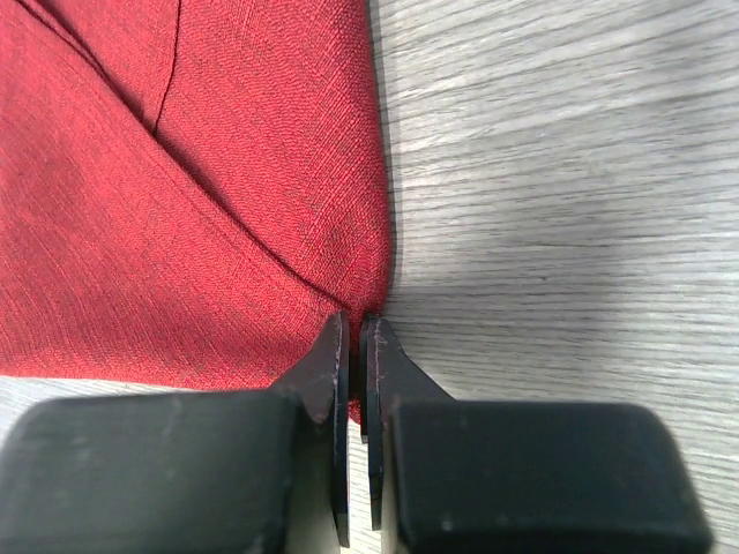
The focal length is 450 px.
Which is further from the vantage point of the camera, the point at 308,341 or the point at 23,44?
the point at 23,44

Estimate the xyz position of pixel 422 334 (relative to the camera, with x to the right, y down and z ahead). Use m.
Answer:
(0.016, 0.018, 0.145)

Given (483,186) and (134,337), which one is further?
(134,337)

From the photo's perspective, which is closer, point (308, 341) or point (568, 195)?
point (568, 195)

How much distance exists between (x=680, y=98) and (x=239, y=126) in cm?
13.2

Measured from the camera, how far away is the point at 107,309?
20.6 centimetres

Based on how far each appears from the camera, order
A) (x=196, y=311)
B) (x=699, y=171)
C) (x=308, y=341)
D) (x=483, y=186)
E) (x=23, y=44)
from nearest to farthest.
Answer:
(x=699, y=171) → (x=483, y=186) → (x=308, y=341) → (x=196, y=311) → (x=23, y=44)

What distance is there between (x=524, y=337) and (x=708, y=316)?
0.140 ft

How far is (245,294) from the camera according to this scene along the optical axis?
16.9 cm

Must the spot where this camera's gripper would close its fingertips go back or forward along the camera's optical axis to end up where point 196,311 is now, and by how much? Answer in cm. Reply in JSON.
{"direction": "forward", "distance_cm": 3.3}

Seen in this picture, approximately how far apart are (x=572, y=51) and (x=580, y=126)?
0.02 m

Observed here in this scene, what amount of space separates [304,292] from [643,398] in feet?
0.34

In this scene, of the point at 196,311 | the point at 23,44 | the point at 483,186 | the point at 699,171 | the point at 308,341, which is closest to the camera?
the point at 699,171

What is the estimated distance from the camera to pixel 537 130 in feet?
0.38

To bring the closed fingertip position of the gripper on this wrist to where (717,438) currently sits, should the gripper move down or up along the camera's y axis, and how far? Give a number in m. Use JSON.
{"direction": "down", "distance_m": 0.020}

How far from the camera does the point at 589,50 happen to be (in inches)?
4.13

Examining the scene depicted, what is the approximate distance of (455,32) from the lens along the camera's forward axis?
4.75 inches

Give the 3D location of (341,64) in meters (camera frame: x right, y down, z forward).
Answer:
(-0.009, -0.064, 0.137)

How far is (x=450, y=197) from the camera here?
13.1 cm

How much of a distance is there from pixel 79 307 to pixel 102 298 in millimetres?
16

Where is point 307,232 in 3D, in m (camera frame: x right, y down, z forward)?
(-0.021, -0.015, 0.151)

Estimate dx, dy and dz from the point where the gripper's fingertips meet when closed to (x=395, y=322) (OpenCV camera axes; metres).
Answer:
(0.011, -0.003, 0.000)

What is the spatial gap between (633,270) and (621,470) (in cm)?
9.2

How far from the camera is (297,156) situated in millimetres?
150

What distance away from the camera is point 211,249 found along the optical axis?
175 millimetres

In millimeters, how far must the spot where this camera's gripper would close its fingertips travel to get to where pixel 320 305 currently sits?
17

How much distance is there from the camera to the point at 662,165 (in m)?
0.10
